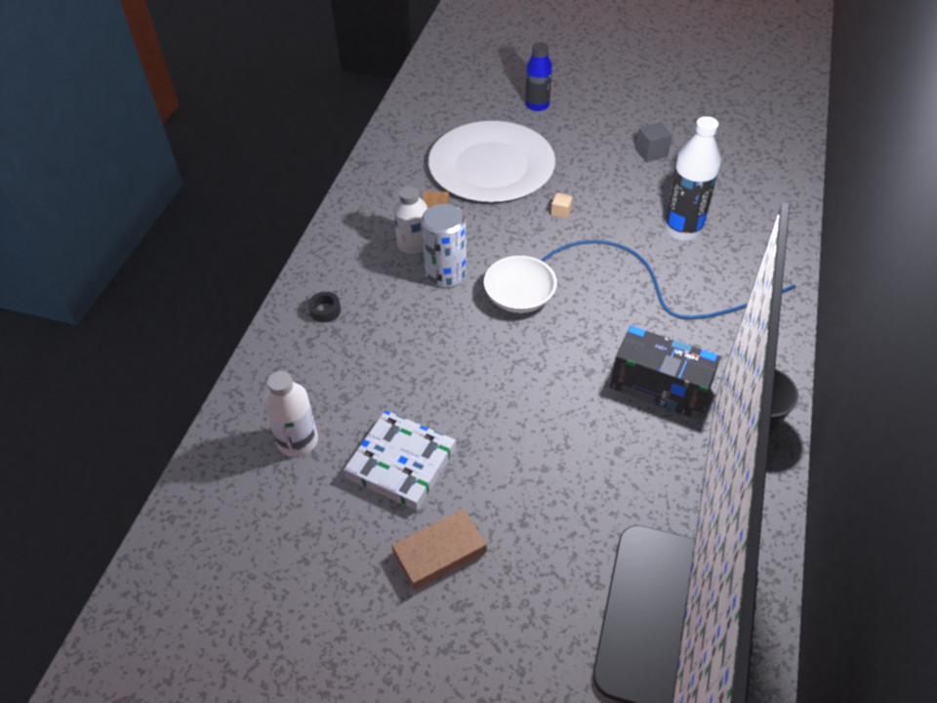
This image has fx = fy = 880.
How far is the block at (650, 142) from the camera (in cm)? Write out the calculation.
Actual size ≈ 6.4 cm
Edge pixels: (636, 147), (671, 137)
Apparent size = √((671 - 636)² + (147 - 137)²) = 36 px
Depth = focal length · actual size / apparent size = 880 · 6.4 / 36 = 156.4 cm
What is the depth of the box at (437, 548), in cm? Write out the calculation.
Actual size ≈ 10.2 cm
Edge pixels: (402, 567), (475, 529)
Apparent size = √((475 - 402)² + (567 - 529)²) = 82 px
Depth = focal length · actual size / apparent size = 880 · 10.2 / 82 = 109.5 cm
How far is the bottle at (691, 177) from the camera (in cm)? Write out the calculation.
Actual size ≈ 6.2 cm
Edge pixels: (674, 173), (714, 183)
Apparent size = √((714 - 674)² + (183 - 173)²) = 41 px
Depth = focal length · actual size / apparent size = 880 · 6.2 / 41 = 133.1 cm
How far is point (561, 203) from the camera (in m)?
1.465
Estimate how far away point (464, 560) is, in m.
1.081
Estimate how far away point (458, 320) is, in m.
1.342
